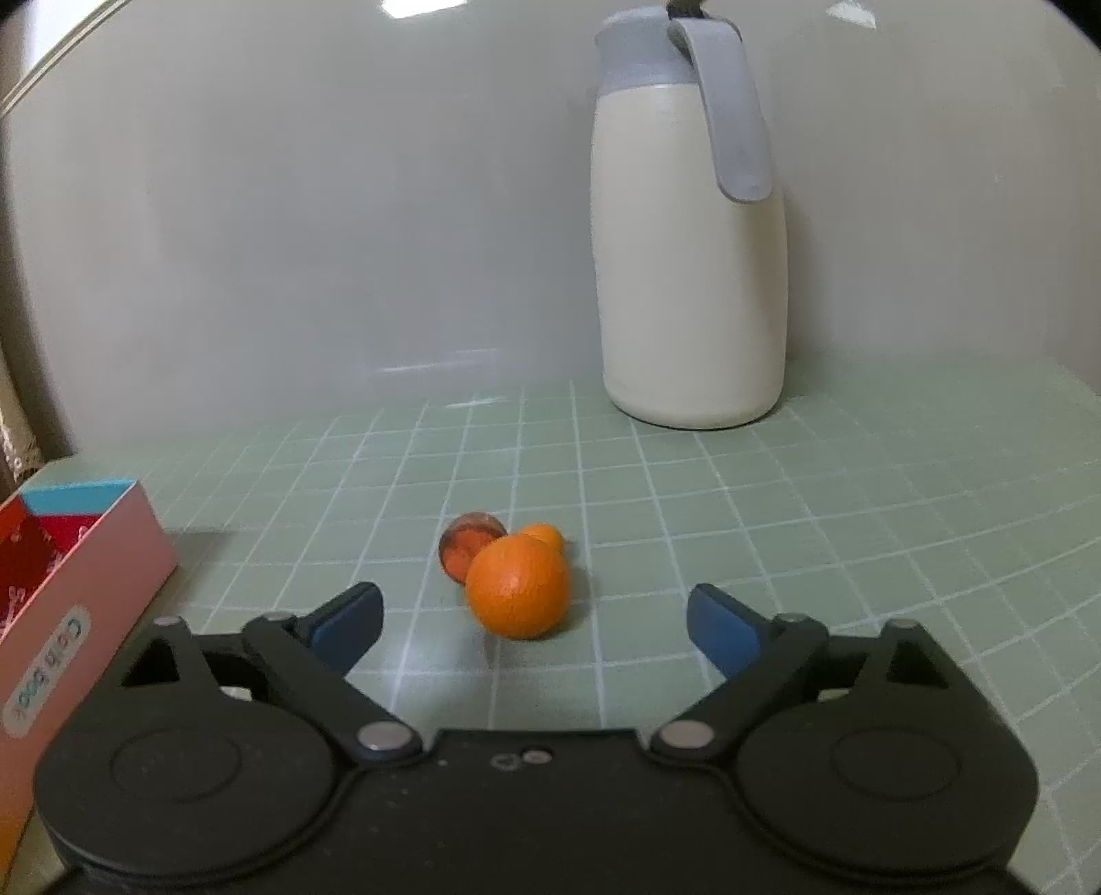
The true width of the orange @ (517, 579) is four centimetres.
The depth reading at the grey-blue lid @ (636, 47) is twenty-one centimetres.
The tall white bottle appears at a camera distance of twenty-five centimetres.
